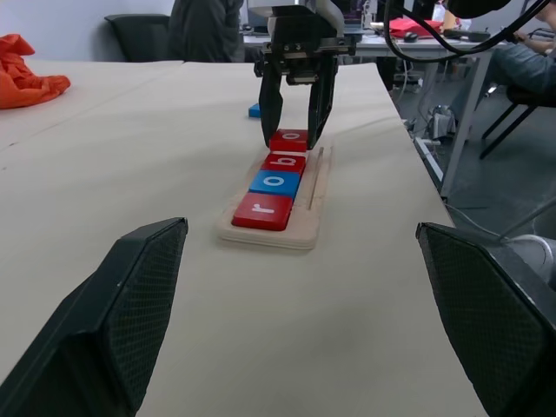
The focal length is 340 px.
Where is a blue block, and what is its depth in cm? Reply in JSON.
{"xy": [276, 182], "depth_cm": 22.9}
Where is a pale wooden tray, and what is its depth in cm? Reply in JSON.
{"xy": [300, 234], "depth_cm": 18.4}
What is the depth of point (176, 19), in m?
1.023
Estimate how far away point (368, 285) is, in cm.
16.0
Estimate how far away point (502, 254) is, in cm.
7.1
